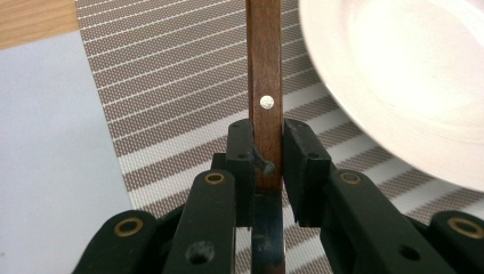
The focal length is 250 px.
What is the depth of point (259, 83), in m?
0.09
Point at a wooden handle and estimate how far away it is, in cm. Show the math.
Location: (264, 46)
Endpoints: (249, 95), (281, 95)
Size in pixels = 281 - 249 = 32 px
Real size ~ 1.2 cm
Depth = focal length * real size / size in pixels = 250 * 1.2 / 32 = 9.4 cm
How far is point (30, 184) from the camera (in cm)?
14.8
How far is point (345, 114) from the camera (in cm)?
17.1
